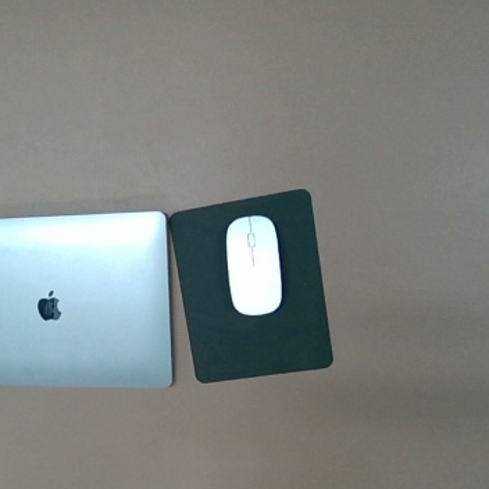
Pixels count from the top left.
<question>To crop this photo so the white mouse stays in but the silver laptop is cut off, which side should I trim from, left or right?</question>
<answer>left</answer>
<question>Suppose the silver laptop exactly fills one box and the white mouse exactly fills another. Which box holds the silver laptop, the bigger box or the smaller box?</question>
<answer>the bigger box</answer>
<question>Is it a mistake to think the white mouse is smaller in real life than the silver laptop?</question>
<answer>no</answer>
<question>Leave the leftmost of the two items and take the other. Which one gets taken, the white mouse or the silver laptop?</question>
<answer>the white mouse</answer>
